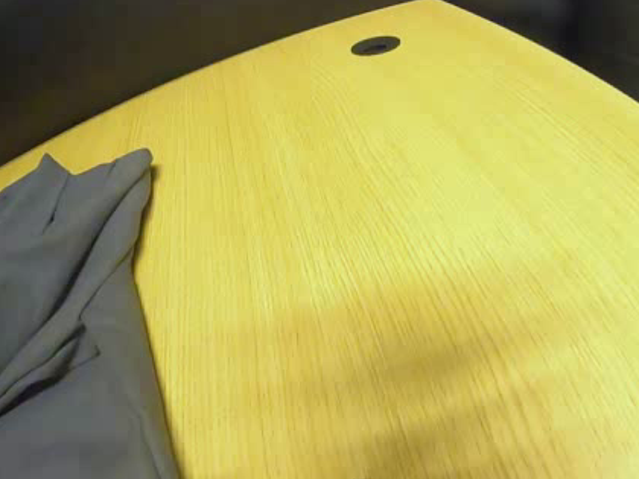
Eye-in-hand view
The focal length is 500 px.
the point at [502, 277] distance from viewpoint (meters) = 0.219
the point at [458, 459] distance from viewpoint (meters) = 0.161
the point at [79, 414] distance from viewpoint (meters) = 0.223
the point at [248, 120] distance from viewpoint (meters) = 0.435
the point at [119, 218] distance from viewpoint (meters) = 0.342
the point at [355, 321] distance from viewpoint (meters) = 0.226
